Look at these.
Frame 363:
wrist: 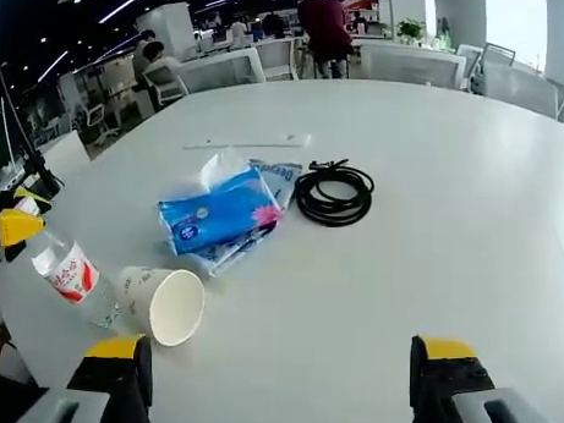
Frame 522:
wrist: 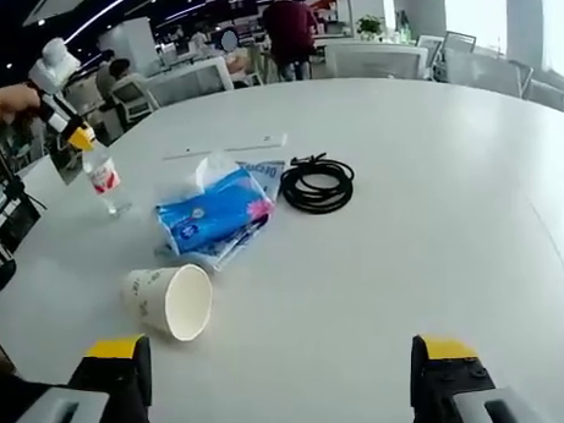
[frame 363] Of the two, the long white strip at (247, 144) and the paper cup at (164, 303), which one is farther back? The long white strip is the more distant one.
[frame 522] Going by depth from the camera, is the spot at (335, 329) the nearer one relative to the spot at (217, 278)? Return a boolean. True
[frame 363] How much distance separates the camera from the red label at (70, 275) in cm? It's 19.1 centimeters away.
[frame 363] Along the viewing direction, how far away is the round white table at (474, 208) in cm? About 31.3 centimeters.
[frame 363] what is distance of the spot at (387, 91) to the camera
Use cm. It's roughly 78.2 centimeters from the lens.
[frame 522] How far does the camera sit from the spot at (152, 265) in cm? I'd say 33.4 centimeters.
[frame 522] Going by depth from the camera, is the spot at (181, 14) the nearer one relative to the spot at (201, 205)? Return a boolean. False
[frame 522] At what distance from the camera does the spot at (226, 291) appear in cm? Its depth is about 28.5 centimeters.
